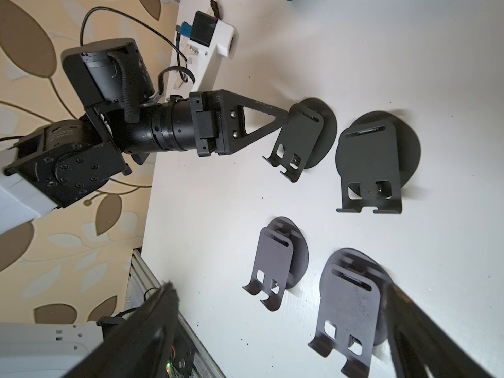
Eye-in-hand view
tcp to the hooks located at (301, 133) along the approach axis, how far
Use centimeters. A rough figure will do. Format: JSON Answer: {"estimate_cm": 22}
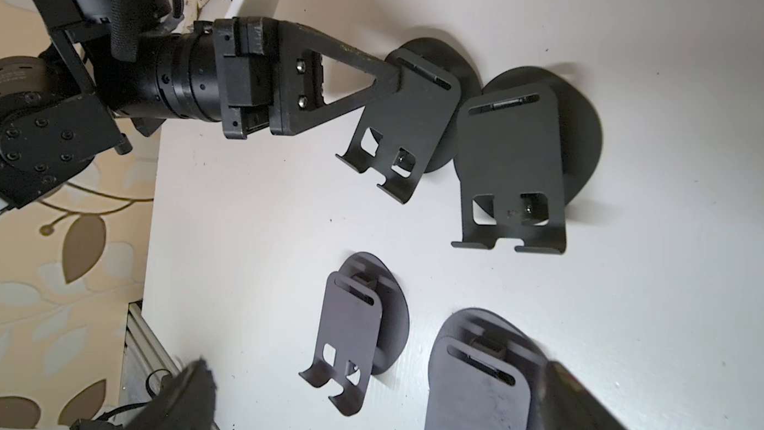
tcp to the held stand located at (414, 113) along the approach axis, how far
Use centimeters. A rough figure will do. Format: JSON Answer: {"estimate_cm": 18}
